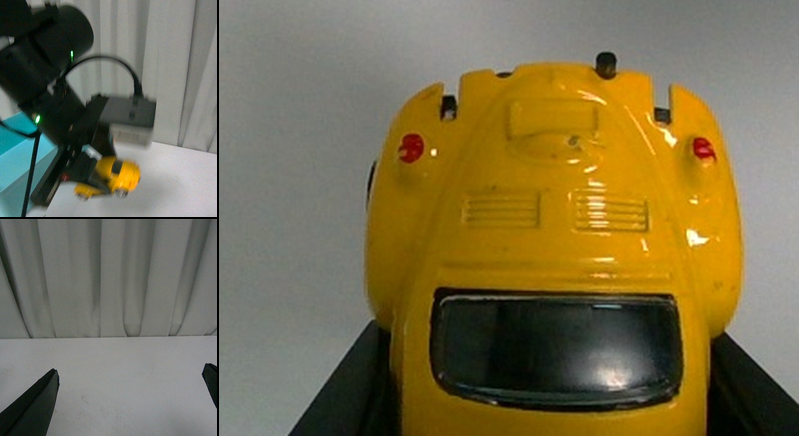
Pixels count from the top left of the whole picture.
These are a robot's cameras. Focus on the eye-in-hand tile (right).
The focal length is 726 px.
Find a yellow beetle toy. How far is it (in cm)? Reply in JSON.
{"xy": [555, 328], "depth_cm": 7.5}
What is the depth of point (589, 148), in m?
0.080
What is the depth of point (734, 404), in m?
0.075
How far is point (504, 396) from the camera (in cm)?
7.4
